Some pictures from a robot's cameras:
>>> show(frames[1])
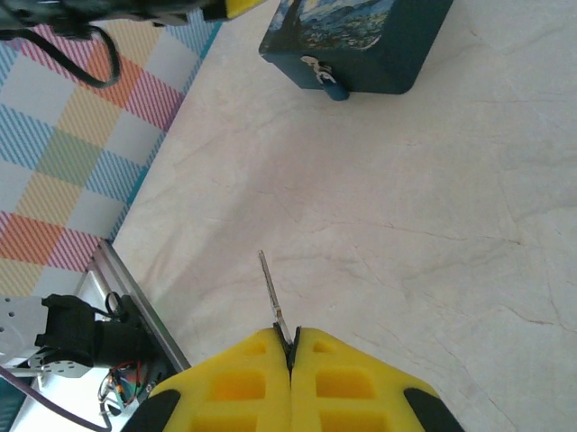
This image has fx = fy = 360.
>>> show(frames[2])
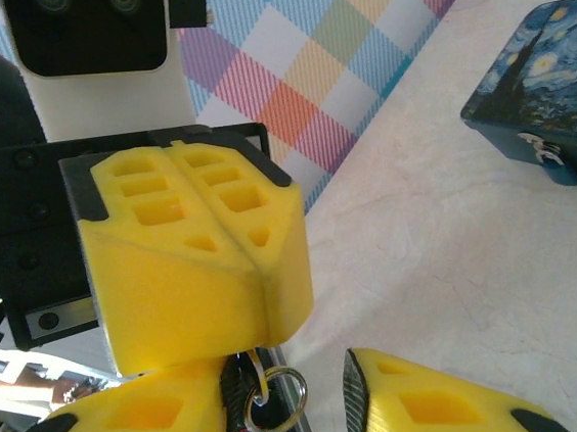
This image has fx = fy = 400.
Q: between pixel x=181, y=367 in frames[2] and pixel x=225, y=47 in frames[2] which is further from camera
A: For pixel x=181, y=367 in frames[2] versus pixel x=225, y=47 in frames[2], the deeper object is pixel x=225, y=47 in frames[2].
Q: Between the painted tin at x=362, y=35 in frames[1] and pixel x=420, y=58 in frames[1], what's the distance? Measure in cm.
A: The vector from the painted tin at x=362, y=35 in frames[1] to pixel x=420, y=58 in frames[1] has a length of 7.3 centimetres.
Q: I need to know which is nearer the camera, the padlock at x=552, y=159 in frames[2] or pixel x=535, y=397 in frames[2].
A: Between the padlock at x=552, y=159 in frames[2] and pixel x=535, y=397 in frames[2], the one that comes first in depth is pixel x=535, y=397 in frames[2].
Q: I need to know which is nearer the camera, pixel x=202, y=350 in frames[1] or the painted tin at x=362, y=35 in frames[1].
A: Comparing pixel x=202, y=350 in frames[1] with the painted tin at x=362, y=35 in frames[1], the nearer to the camera is the painted tin at x=362, y=35 in frames[1].
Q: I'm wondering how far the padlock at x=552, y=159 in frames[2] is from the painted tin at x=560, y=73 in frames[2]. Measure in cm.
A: Going straight from the painted tin at x=560, y=73 in frames[2] to the padlock at x=552, y=159 in frames[2] covers 6.9 centimetres.
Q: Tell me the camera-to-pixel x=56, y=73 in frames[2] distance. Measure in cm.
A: From the lens, pixel x=56, y=73 in frames[2] is about 11.8 centimetres away.
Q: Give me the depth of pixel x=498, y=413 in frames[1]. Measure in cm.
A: The distance from the camera to pixel x=498, y=413 in frames[1] is 22.4 centimetres.
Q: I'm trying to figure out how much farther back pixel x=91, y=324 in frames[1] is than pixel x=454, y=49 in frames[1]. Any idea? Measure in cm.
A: Along the optical axis, pixel x=91, y=324 in frames[1] is offset behind pixel x=454, y=49 in frames[1] by 11.7 centimetres.
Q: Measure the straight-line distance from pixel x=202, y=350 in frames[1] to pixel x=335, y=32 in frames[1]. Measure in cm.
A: The segment joining pixel x=202, y=350 in frames[1] and pixel x=335, y=32 in frames[1] has a length of 37.9 centimetres.
